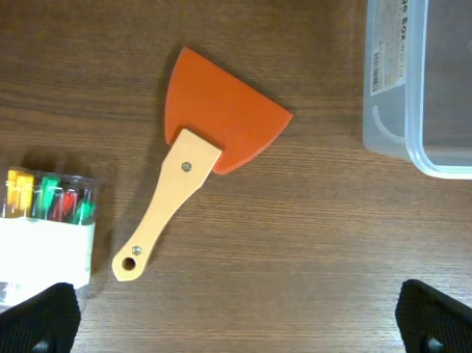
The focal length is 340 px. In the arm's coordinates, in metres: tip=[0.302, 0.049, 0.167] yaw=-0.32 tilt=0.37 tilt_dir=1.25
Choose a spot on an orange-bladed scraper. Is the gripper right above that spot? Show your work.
Orange-bladed scraper: pixel (226, 121)
Spot straight below the gripper: (239, 202)
Offset right in the image ≈ -0.010 m
Offset up in the image ≈ 0.063 m
Image right, in the arm's axes = (cos(yaw), sin(yaw)) = (cos(-0.32), sin(-0.32)) = (0.949, -0.315)
Image up, in the arm's axes = (-sin(yaw), cos(yaw)) = (0.315, 0.949)
Move = offset right · image right + offset up · image up = -0.010 · (0.949, -0.315) + 0.063 · (0.315, 0.949) = (0.010, 0.063) m
Target = tip + move = (0.302, 0.049) + (0.010, 0.063) = (0.312, 0.112) m
Distance to move = √(0.010² + 0.063²) = 0.064 m
Lined up (within 0.02 m)? 0.064 ≥ 0.02, so no
